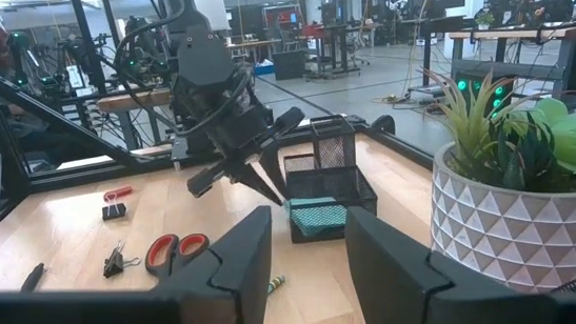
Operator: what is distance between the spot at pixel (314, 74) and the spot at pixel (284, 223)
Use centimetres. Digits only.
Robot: 430.1
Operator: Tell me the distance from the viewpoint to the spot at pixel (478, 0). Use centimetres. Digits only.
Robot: 343.4
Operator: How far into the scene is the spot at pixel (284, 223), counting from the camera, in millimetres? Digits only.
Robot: 455
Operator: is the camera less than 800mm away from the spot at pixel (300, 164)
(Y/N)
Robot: Y
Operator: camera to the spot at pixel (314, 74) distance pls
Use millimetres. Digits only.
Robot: 4556
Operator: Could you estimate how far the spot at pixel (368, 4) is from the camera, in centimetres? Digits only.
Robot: 436.7
